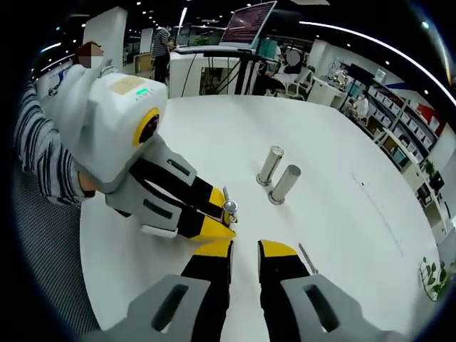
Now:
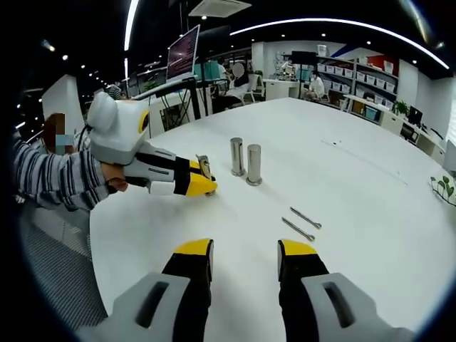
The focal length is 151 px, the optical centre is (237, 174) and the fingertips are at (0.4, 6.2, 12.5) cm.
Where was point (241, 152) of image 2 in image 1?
[277, 164]
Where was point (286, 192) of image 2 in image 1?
[302, 222]
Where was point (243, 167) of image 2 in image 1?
[271, 178]
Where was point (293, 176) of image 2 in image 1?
[315, 207]
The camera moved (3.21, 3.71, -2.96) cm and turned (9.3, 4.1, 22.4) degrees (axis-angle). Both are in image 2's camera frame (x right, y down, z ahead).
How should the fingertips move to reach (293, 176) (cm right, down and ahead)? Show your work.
Match in image 1: (315, 207)
Lens distortion: noticeable, but triangulation still works here
Corrected for the turn = (315, 207) rotated by (-9.3, -4.1, -22.4) degrees = (315, 201)
Disparity in y = 201 - 176 = 25 px
Pixels from centre = 201 - 174 = 27 px
Depth = (focal length × move down - pixels from centre × move ahead) / disparity = (151 × 3.71 - 27 × (-2.96)) / 25 = (560.21 - (-79.92)) / 25 = 640.13 / 25 = 25.6 cm
Right of the camera ≈ 10.1 cm
Down from the camera ≈ 0.3 cm
From the fingertips = (right, down, depth) - fingertips = (10.1, 0.3, 25.6) - (0.4, 6.2, 12.5) = (9.7, -5.9, 13.1) cm
Between the fingers? no
